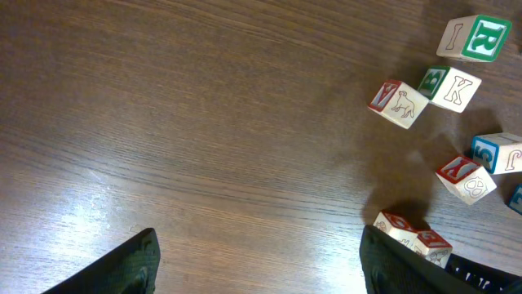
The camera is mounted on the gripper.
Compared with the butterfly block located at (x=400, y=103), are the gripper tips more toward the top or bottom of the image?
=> Bottom
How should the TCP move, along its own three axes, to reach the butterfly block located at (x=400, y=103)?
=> 11.5 cm right / 0.9 cm up / 14.3 cm forward
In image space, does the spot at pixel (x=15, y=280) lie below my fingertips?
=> Yes
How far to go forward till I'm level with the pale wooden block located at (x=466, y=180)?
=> 13.5 cm
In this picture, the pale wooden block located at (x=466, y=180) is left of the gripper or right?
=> Right
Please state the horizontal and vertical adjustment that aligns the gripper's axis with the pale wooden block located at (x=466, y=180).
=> 19.1 cm right / 6.2 cm down
